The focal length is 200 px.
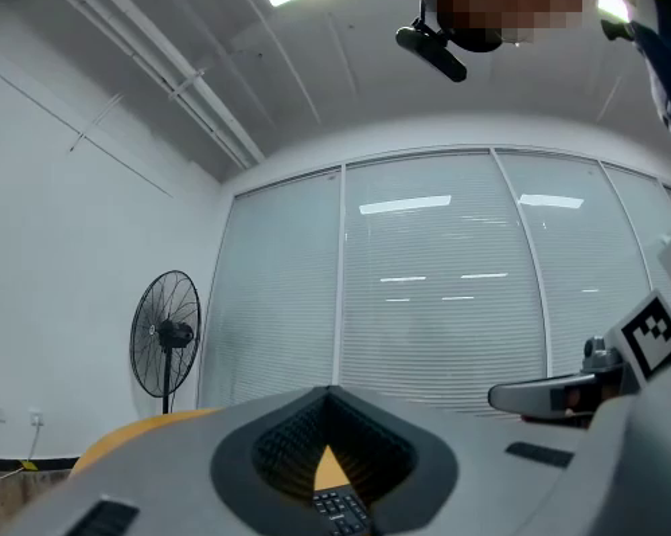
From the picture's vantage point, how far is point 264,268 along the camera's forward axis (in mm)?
1206

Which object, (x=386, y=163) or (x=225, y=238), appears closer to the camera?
(x=386, y=163)

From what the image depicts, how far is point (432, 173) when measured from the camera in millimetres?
1038

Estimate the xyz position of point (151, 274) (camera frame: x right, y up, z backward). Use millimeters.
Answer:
(-1134, -13, -977)

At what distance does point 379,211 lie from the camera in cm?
106.7

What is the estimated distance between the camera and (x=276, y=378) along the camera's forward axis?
951 millimetres

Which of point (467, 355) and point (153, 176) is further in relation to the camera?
point (153, 176)

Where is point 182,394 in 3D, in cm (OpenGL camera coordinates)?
(-101.0, -81.3, -96.4)

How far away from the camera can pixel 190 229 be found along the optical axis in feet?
4.245

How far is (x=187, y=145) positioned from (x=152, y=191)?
1.746 ft

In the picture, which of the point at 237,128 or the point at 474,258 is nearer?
the point at 474,258

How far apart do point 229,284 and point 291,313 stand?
54.9cm

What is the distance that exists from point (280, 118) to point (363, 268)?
5.707 feet

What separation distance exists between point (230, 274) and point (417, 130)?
1.565 meters

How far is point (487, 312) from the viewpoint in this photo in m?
0.739

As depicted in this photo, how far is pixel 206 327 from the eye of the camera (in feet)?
4.016

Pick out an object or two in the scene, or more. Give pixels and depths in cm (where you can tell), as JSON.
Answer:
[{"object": "standing fan", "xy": [166, 335], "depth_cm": 83.5}, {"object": "keyboard", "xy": [339, 512]}]

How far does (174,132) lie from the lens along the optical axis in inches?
44.65
